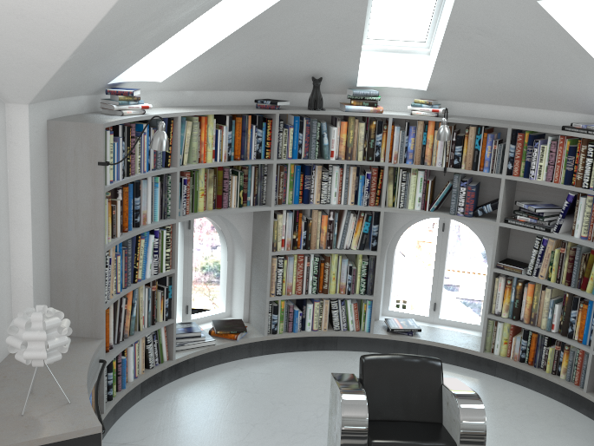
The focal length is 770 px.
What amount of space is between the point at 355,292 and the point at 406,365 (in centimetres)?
184

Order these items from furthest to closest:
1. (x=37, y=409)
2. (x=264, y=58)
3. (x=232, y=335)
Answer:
(x=232, y=335), (x=264, y=58), (x=37, y=409)

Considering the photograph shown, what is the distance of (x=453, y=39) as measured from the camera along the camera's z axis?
18.3 ft

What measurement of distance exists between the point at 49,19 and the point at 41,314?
1480mm

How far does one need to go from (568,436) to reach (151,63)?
3.93 m

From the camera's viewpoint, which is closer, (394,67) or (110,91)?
(110,91)

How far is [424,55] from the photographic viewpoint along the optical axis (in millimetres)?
6263

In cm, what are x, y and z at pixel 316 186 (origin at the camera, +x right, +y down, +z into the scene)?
(16, -30, 634)

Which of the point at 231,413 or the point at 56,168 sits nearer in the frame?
the point at 56,168

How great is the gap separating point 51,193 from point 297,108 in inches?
91.4

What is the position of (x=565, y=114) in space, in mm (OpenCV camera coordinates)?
(2087, -845, 6006)

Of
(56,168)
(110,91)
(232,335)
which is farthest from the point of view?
(232,335)

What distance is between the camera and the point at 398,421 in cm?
469

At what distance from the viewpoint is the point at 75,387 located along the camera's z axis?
418 cm

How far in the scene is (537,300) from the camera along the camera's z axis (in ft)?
19.8

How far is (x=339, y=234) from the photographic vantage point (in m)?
6.48

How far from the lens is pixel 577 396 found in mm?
5806

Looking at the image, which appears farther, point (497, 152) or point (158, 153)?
point (497, 152)

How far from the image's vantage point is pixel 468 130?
6128 mm

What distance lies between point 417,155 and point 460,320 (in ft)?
49.9

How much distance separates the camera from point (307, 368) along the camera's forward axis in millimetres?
6267

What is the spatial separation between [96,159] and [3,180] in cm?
56

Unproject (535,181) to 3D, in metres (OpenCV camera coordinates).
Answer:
(1.82, -0.31, 5.88)
